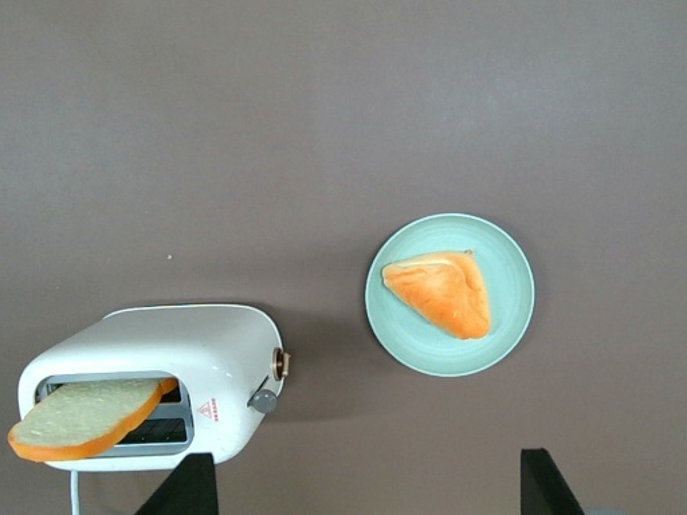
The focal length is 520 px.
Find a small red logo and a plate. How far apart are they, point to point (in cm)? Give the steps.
Small red logo: at (209, 409), depth ~ 49.5 cm
Plate: at (428, 349), depth ~ 64.5 cm
Gap across the image ~ 22.0 cm
Depth gap = 64.5 - 49.5 = 15.0 cm
Total distance = sqrt(gap across the image**2 + depth gap**2) = sqrt(22.0**2 + 15.0**2) = 26.6 cm
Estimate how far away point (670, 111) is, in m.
0.59
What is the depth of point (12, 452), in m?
0.68
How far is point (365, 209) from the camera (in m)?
0.62
